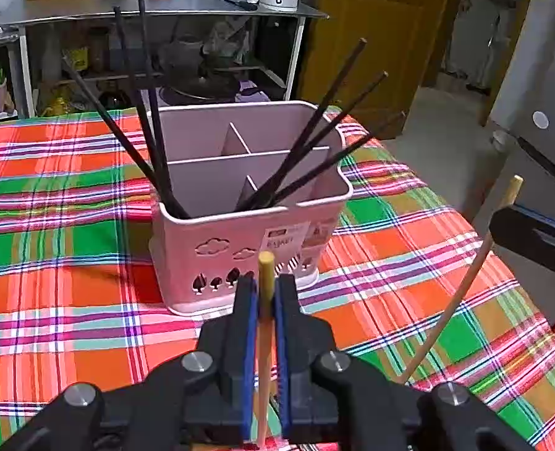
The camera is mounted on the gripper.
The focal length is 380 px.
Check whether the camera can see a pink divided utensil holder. yep
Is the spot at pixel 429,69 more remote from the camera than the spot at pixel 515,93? yep
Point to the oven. not in this picture
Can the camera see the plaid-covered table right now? yep
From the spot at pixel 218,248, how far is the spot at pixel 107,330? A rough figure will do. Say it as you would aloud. twelve centimetres
